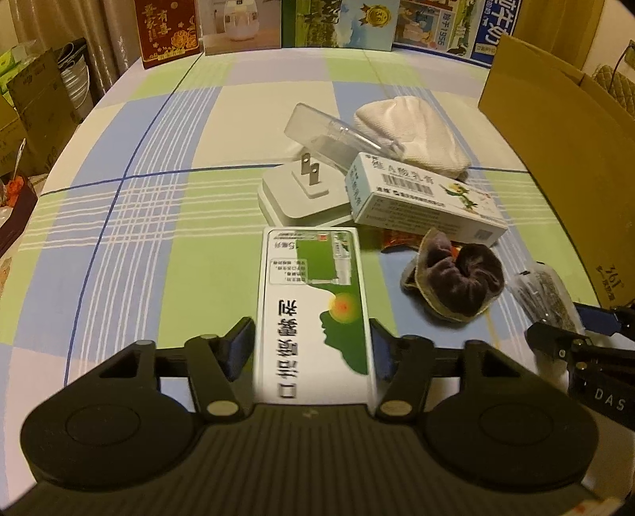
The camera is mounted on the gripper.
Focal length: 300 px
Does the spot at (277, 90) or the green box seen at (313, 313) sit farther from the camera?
the spot at (277, 90)

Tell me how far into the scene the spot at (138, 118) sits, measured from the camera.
approximately 299 mm

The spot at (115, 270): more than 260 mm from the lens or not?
no

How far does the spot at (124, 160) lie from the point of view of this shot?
approximately 255 mm

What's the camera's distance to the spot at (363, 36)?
approximately 419 mm

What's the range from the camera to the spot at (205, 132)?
approximately 279 mm

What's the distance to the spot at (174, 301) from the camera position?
approximately 178 mm

